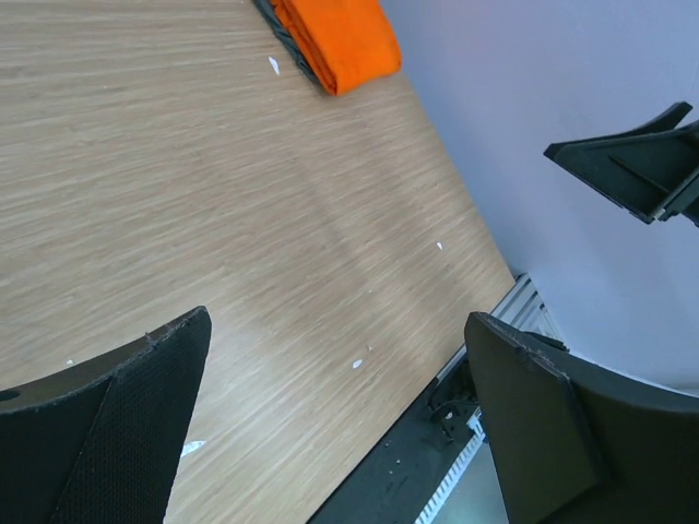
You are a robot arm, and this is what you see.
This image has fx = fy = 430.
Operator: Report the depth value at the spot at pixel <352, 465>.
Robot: About 51 centimeters.
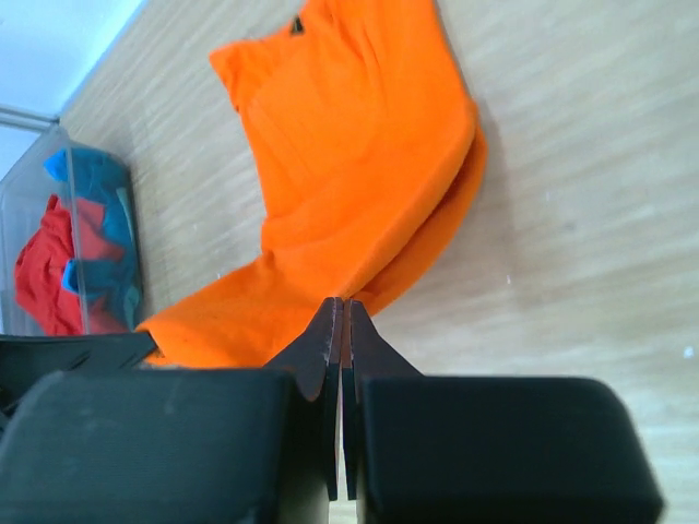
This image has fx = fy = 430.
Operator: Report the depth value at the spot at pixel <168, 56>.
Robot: About 53 centimeters.
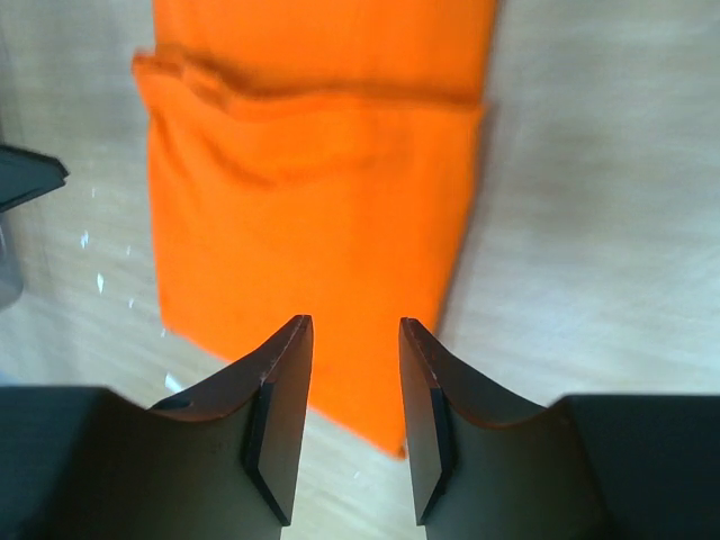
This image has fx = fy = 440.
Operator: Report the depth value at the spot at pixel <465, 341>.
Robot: About 23 centimeters.
